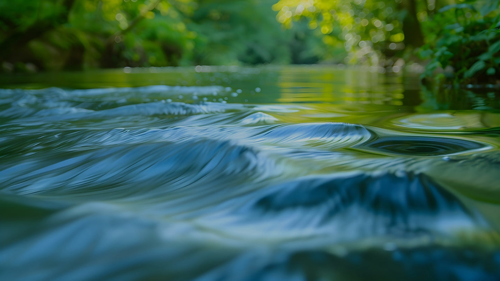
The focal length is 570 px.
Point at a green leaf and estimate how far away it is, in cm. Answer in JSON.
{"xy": [457, 7], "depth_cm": 150.0}
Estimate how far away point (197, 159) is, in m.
0.746
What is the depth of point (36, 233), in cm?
53.6
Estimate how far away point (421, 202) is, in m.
0.569
